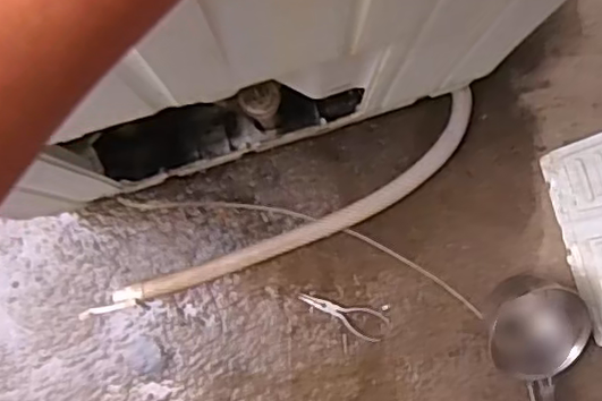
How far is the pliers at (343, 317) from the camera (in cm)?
123.7
